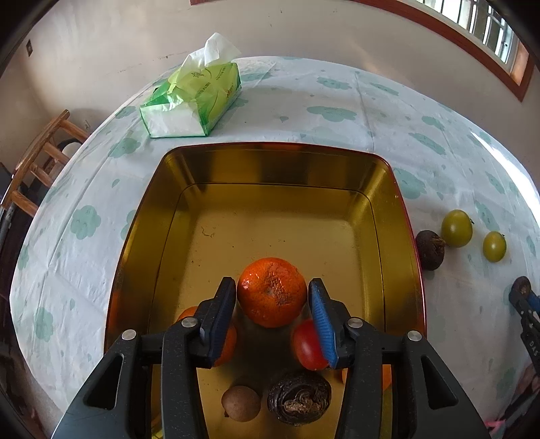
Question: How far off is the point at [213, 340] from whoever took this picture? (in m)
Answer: The camera is separated from the point at [213, 340] by 0.071 m.

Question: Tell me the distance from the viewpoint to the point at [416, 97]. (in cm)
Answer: Relative to the camera, the point at [416, 97] sits at a depth of 31.3 cm.

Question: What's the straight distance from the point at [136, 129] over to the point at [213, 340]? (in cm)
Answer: A straight line from the point at [136, 129] to the point at [213, 340] would be 32.8 cm long.

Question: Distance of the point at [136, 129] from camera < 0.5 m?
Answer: yep

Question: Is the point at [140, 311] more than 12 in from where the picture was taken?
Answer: nope

